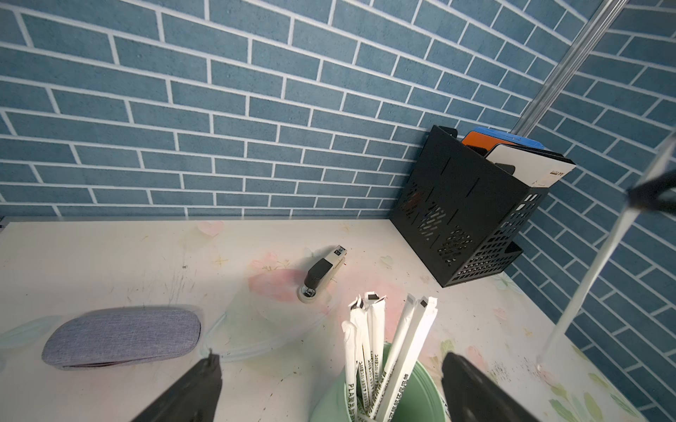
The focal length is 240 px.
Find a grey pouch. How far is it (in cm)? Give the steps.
Pixel: (130, 336)
Endpoints: (118, 308), (123, 364)
Size in the image = √((123 − 118)² + (364 − 308)²) = 56 px
Real size ≈ 7.9 cm
Depth = focal length × real size / size in the image = 240 × 7.9 / 56 = 33.9 cm
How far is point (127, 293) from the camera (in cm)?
37.0
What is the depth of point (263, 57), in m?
0.396
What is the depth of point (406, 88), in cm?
51.1
